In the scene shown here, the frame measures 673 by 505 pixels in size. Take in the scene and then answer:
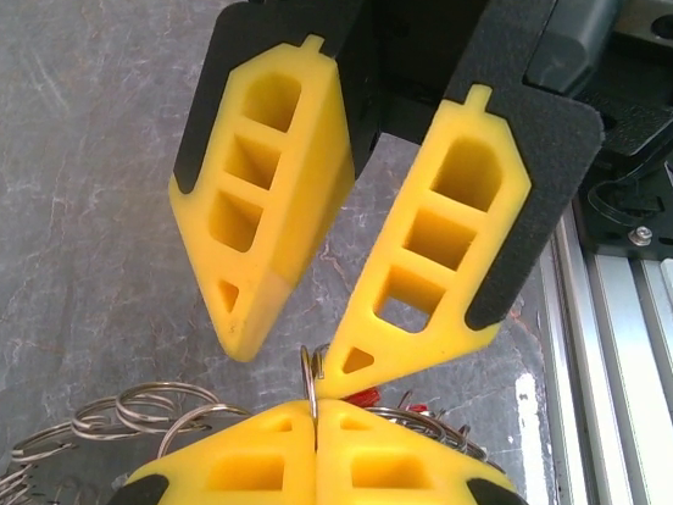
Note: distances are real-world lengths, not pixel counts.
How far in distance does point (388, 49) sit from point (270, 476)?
93 millimetres

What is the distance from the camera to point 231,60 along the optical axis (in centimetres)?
9.1

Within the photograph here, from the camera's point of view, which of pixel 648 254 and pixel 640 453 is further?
pixel 648 254

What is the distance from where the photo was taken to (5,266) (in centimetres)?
32.7

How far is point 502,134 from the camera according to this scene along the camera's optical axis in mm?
79

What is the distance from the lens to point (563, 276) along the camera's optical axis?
33.1 cm

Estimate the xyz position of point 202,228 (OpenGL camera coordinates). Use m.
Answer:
(-0.027, 0.005, -0.094)

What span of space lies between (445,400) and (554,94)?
0.227m

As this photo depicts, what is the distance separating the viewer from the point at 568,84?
77mm

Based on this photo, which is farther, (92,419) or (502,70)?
(92,419)

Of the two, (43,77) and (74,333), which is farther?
(43,77)

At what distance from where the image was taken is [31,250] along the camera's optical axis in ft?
1.101

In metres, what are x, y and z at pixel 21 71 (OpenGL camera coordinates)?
(-0.325, 0.187, -0.471)

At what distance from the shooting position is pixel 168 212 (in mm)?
358

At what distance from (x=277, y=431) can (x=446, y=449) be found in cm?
2.7

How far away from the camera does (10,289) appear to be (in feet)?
1.037

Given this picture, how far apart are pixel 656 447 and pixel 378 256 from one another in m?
0.262

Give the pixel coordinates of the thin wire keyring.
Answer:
[309,372]
